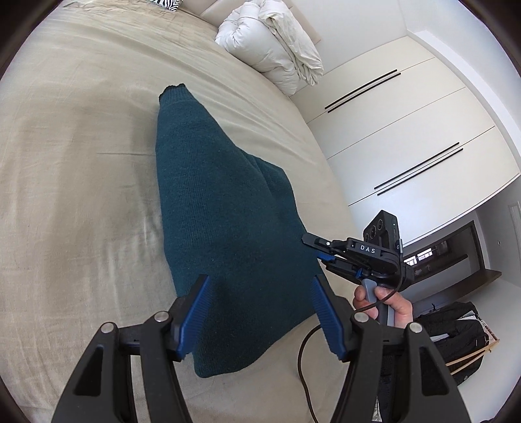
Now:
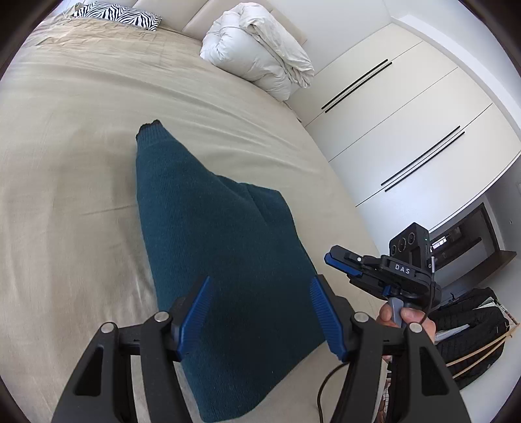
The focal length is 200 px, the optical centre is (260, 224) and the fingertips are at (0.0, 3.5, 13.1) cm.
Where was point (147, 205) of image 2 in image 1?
[168, 151]
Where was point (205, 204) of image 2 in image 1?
[223, 158]
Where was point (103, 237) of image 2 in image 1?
[117, 176]
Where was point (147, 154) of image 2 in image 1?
[173, 109]
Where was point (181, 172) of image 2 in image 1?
[204, 127]
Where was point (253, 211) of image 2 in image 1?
[261, 177]
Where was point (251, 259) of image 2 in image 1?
[258, 215]
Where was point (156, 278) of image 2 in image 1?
[164, 221]
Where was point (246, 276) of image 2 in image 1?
[253, 229]
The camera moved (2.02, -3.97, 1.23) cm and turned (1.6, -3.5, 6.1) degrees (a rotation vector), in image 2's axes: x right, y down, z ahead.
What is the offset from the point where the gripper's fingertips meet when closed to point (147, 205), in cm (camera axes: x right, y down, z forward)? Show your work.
Same point in image 1: (168, 151)
Lens distortion: too large to triangulate
Depth ~ 16.9 cm
Right of the camera ~ -10.8 cm
Down from the camera ~ -1.8 cm
Offset = (right, down, depth) - fingertips = (-10.8, -1.8, 16.9) - (0.0, 3.5, 13.1) = (-10.8, -5.3, 3.8) cm
Would closing now pinch that exact spot? no
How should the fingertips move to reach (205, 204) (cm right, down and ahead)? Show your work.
Same point in image 1: (223, 158)
Lens distortion: small
With the camera's turn undone = (223, 158) rotated by (-1.6, 3.5, -6.1) degrees = (229, 168)
Shift in y = 168 - 204 = -36 px
Pixels from centre = 168 - 224 = -56 px
Depth = (focal length * move down - pixels from centre * move ahead) / shift = (200 * (-3.97) - (-56) * 1.23) / (-36) = (-794 - (-68.88)) / (-36) = -725.12 / (-36) = 20.1 cm
Right of the camera ~ -5.7 cm
Down from the camera ~ -2.0 cm
Offset = (right, down, depth) - fingertips = (-5.7, -2.0, 20.1) - (0.0, 3.5, 13.1) = (-5.7, -5.5, 7.0) cm
Would closing now pinch that exact spot? no
